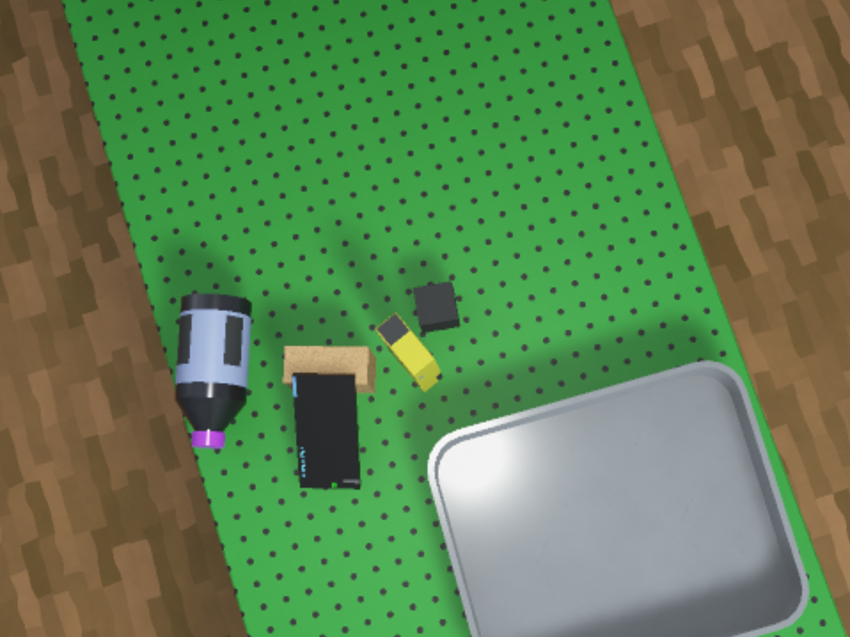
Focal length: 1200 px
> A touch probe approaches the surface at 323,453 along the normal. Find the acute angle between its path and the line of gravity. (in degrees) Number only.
32
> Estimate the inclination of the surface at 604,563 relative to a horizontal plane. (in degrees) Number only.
0
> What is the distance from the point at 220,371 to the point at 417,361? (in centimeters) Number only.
19
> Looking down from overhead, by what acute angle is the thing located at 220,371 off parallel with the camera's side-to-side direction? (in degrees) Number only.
88
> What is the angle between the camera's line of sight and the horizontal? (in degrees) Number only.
77
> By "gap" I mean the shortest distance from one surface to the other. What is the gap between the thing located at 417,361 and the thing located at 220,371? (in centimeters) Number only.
13
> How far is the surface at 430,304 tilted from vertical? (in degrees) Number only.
90
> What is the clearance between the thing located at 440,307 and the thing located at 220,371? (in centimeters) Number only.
15
